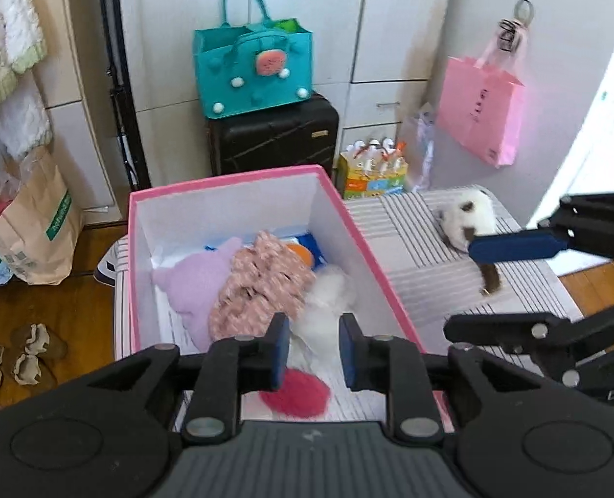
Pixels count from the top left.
**Question:** Find the depth of the teal bag at column 254, row 69. (Unit: centimetres)
**Answer:** About 80 centimetres.

**Question:** Find the depth of the point at column 301, row 74. (Unit: centimetres)
**Answer:** About 86 centimetres.

**Question:** Let me know the depth of the point at column 69, row 347. (Unit: centimetres)
**Answer:** About 97 centimetres.

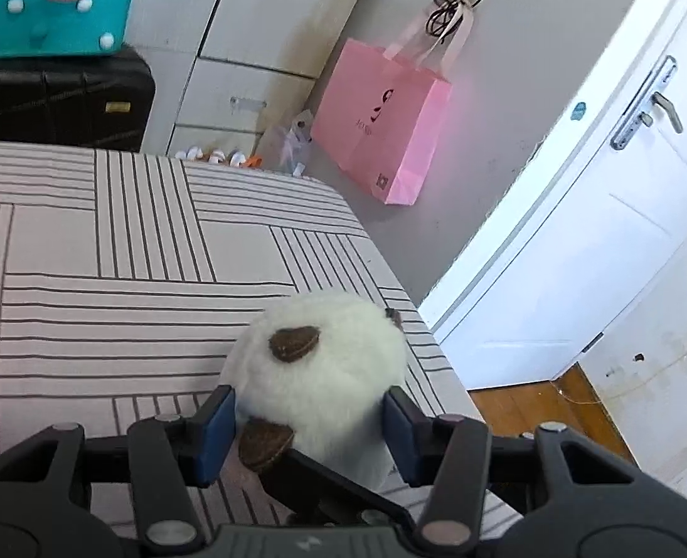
**Question:** Find the depth of the striped bed at column 103, row 253. (Unit: centimetres)
**Answer:** About 25 centimetres.

**Question:** Find the depth of the white plush toy at column 324, row 367. (Unit: centimetres)
**Answer:** About 15 centimetres.

**Question:** Let me know the depth of the point at column 685, row 166. (Unit: centimetres)
**Answer:** About 90 centimetres.

